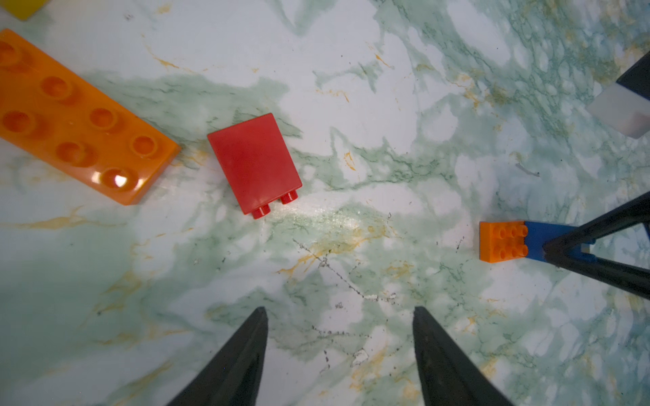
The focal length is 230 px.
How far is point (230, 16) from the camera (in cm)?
12.1
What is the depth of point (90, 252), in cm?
9.7
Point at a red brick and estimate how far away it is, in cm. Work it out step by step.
Position in the image: (253, 163)
Edge pixels: (227, 179), (289, 152)
Span in pixels = sqrt((289 - 227)**2 + (179 - 152)**2) = 68 px
Physical span ~ 3.2 cm
Distance = focal length * physical span / span in pixels = 230 * 3.2 / 68 = 10.8 cm
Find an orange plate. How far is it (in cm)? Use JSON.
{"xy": [501, 246], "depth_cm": 19.5}
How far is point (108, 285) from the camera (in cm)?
10.0
